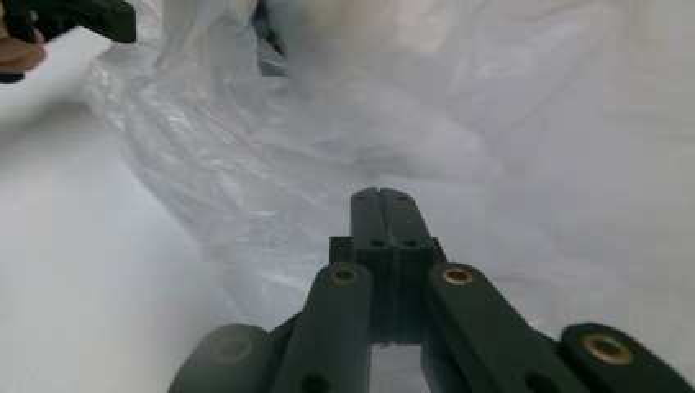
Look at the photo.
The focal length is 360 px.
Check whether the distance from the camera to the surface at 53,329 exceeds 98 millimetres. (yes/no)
yes
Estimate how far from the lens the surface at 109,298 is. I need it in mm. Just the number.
180
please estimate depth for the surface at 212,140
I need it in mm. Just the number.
236
